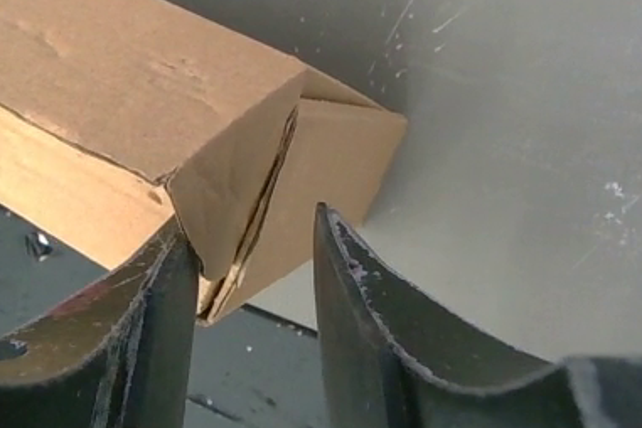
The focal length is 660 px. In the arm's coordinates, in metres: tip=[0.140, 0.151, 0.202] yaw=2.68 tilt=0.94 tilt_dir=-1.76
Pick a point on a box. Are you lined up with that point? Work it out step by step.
Box: pixel (80, 100)
Spot straight below the gripper: (396, 180)
Offset right in the image ~ -0.044 m
Offset up in the image ~ 0.027 m
Image right, in the arm's axes = (cos(yaw), sin(yaw)) = (cos(2.68), sin(2.68)) = (-0.895, 0.445)
Image up, in the arm's axes = (-sin(yaw), cos(yaw)) = (-0.445, -0.895)
Move = offset right * image right + offset up * image up = -0.044 * (-0.895, 0.445) + 0.027 * (-0.445, -0.895) = (0.027, -0.044) m
Target = tip + move = (0.140, 0.151) + (0.027, -0.044) = (0.167, 0.107) m
Distance to move = sqrt(0.027**2 + (-0.044)**2) = 0.052 m
Lined up (within 0.02 m)? 0.052 >= 0.02, so no
